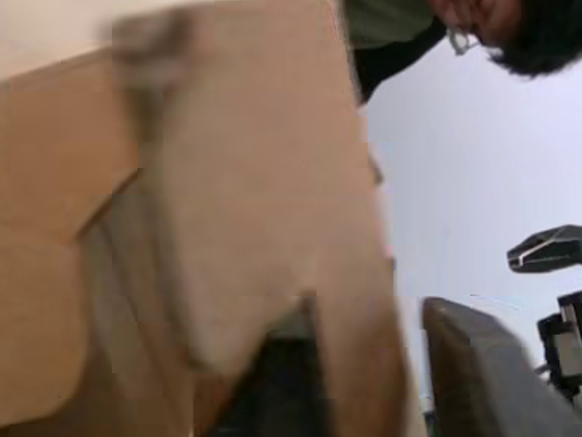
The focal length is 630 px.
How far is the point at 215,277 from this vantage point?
0.072 meters

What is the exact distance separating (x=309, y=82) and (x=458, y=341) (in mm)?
39

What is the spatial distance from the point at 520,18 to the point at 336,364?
2.995 feet

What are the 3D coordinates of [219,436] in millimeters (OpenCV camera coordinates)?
(-7, 23, 65)

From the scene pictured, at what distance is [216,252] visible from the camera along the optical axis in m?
0.072

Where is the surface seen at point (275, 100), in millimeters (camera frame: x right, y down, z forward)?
(-2, -15, 82)

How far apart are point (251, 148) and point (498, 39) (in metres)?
0.908

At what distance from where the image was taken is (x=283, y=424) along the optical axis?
6.5 centimetres

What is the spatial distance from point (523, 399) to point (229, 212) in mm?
39

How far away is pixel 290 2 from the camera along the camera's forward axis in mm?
86

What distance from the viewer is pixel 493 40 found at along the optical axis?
904 millimetres

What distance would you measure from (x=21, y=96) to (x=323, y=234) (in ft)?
0.185

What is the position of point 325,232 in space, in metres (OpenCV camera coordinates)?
(0.004, 0.002, 0.080)

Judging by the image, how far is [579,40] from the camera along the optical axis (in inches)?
34.23

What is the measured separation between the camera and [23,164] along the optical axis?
0.098m

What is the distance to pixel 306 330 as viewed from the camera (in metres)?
0.076

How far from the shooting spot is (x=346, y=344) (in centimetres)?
7.8

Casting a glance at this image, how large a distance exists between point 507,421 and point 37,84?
86 mm
